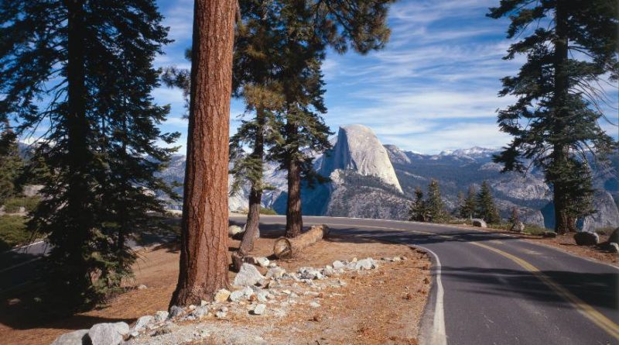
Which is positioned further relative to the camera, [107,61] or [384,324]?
[107,61]

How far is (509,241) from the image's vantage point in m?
16.7

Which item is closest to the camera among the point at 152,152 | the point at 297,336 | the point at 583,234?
the point at 297,336

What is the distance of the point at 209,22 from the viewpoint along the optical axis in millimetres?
5602

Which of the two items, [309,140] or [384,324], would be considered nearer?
[384,324]

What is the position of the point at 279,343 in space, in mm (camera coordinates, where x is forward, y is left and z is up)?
(4500, 399, -2293)

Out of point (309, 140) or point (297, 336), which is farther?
point (309, 140)

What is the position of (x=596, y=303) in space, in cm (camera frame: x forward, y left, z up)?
(686, -588, -267)

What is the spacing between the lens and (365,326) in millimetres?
5477

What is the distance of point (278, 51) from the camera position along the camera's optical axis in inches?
586

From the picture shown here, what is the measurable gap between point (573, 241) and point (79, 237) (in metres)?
21.6

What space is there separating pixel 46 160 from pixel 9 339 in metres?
5.24

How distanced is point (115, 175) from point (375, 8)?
1195 centimetres

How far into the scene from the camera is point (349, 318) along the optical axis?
587cm

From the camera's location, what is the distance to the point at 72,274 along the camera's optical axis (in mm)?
10445

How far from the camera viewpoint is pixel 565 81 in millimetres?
19250

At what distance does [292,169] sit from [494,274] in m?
10.9

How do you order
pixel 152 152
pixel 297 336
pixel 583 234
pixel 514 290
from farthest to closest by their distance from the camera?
pixel 583 234, pixel 152 152, pixel 514 290, pixel 297 336

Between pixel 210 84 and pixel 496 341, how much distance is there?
598cm

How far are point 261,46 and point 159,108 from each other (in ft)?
16.1

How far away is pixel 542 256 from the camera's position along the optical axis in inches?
493

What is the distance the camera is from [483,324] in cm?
569

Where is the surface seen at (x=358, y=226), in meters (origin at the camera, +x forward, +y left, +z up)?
(26.61, -3.90, -4.29)
